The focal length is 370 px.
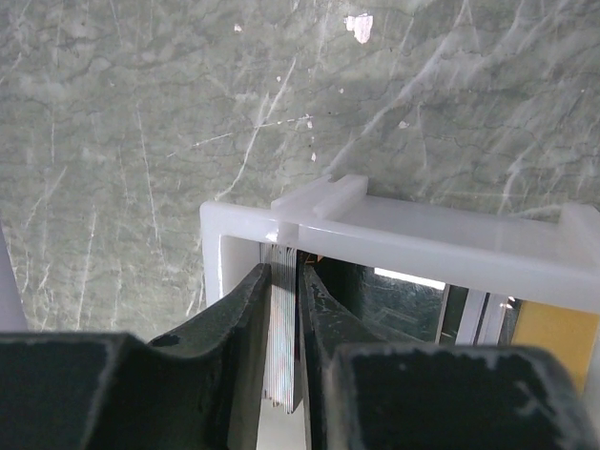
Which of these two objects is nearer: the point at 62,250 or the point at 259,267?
the point at 259,267

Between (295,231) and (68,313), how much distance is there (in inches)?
12.25

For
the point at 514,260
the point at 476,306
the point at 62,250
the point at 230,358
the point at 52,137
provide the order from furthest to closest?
the point at 62,250
the point at 52,137
the point at 476,306
the point at 514,260
the point at 230,358

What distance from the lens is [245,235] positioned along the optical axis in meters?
0.13

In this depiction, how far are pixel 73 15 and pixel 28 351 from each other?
10.58 inches

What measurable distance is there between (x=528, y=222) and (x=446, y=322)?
55mm

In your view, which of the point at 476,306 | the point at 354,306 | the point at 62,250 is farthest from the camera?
the point at 62,250

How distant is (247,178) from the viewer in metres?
0.21

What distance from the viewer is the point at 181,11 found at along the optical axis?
199 mm

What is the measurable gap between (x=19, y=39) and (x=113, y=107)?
93mm

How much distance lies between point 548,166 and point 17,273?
43.0 cm

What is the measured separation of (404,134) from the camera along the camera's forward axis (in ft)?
0.56

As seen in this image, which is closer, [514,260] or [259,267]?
[514,260]

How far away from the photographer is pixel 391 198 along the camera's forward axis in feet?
0.59

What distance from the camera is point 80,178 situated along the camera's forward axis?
27.4 cm

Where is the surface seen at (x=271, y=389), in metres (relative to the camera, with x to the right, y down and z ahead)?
(-0.013, 0.073, 0.166)

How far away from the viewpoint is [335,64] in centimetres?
17.3

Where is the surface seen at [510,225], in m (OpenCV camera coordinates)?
(0.087, 0.000, 0.153)

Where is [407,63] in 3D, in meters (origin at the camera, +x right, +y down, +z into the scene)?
(0.046, -0.069, 0.160)

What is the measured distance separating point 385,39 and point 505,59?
1.91 inches

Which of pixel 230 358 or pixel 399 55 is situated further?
pixel 399 55

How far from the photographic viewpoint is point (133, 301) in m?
0.29

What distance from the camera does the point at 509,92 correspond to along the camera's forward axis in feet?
0.48
